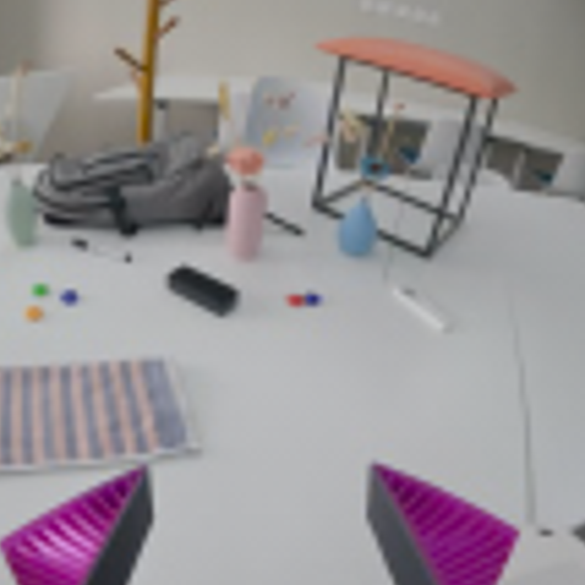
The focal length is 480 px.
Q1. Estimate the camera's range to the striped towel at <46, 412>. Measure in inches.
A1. 22.3

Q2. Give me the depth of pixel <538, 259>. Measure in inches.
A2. 50.1

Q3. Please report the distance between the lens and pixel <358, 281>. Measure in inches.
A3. 39.1

